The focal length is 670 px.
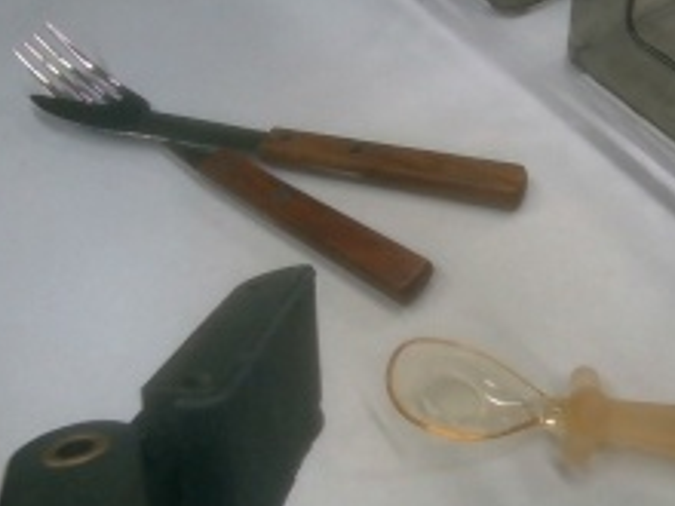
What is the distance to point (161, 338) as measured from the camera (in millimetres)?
223

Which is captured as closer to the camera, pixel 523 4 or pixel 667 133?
pixel 667 133

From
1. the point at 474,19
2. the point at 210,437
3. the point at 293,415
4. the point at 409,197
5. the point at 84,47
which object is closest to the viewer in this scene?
the point at 210,437

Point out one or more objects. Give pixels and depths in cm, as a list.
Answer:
- table [121, 246]: 25.0 cm
- spoon [532, 406]: 18.4 cm
- fork [317, 228]: 22.6 cm

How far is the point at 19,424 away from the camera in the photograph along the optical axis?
0.703 feet

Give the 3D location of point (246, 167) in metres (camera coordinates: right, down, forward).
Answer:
(-0.031, -0.031, 0.250)

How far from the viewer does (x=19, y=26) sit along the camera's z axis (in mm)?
344

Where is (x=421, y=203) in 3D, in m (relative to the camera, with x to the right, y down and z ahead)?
(0.030, -0.017, 0.237)

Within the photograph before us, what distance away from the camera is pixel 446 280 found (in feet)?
0.71

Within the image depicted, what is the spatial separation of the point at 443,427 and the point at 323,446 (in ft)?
0.11

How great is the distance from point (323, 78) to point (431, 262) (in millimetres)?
114

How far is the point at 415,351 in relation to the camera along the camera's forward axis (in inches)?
7.98

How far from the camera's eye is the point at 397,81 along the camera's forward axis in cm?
27.9

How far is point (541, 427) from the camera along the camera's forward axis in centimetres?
18.0

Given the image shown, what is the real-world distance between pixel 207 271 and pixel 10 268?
7.0 centimetres

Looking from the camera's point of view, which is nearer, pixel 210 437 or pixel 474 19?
pixel 210 437

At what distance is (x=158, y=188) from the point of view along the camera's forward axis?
0.26m

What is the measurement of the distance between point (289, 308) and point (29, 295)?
182 mm
